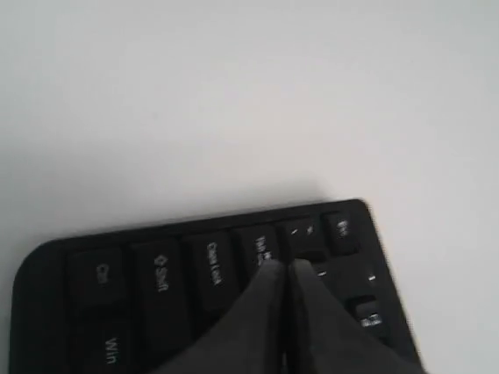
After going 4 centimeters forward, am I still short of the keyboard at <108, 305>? No.
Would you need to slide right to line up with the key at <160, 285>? No.
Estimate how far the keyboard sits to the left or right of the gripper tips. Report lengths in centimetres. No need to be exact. Left 6 centimeters.
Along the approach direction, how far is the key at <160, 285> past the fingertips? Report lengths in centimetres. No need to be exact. Around 3 centimeters.
